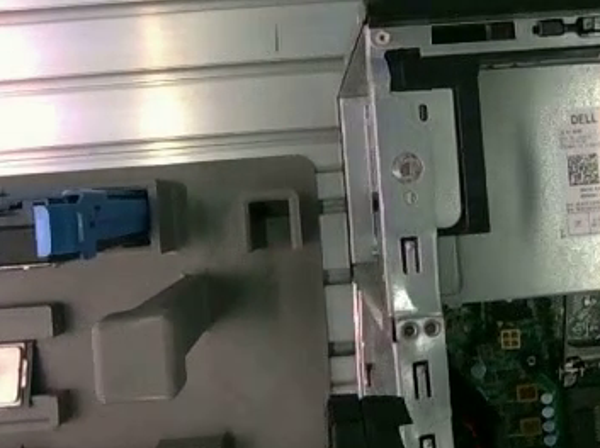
Need depth of the point at (549,284) from the camera. Answer in a sentence.
The depth is 220 mm.
the point at (288,389) further than 270 mm from cam
Yes
Which is at less depth: the point at (133,292) or the point at (478,284)? Tell me briefly.
Closer: the point at (478,284)
Tell me the distance from the viewpoint to the point at (63,447). Tell me briefly.
Looks like 377 mm.
how about the point at (147,84), is it farther than 700 mm from the camera
No
